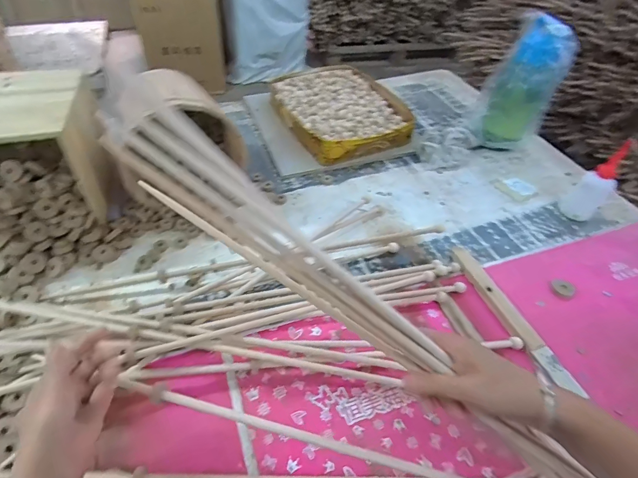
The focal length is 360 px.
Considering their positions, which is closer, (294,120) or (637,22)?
(294,120)

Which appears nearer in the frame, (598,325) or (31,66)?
(598,325)

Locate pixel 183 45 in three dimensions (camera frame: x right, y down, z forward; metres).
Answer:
(-0.763, -1.085, 1.971)

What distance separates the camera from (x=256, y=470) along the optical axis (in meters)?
0.45

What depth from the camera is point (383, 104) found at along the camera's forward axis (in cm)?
99.3

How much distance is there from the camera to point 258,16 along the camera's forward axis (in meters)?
2.06

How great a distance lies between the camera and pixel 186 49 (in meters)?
1.99

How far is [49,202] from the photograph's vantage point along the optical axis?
0.61 metres

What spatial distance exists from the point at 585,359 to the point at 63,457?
0.69m

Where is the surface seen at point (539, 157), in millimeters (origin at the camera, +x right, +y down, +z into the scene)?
(510, -192, 900)

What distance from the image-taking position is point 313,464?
1.509 feet

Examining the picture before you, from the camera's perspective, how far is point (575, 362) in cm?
57.5

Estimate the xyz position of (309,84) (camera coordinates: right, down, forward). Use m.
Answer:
(-0.032, -0.447, 1.054)

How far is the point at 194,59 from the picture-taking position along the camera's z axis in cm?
203.9

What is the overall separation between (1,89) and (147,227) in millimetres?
343

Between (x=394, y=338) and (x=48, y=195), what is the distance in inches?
24.43

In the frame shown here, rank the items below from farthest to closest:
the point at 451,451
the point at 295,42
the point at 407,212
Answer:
the point at 295,42, the point at 407,212, the point at 451,451

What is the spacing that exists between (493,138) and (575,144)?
547 mm

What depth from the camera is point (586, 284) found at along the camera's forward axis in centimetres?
68.1

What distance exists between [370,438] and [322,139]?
603 mm

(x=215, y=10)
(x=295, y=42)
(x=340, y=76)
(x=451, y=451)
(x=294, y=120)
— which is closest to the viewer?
(x=451, y=451)

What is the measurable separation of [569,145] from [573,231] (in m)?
0.67

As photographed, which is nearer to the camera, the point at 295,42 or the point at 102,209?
the point at 102,209
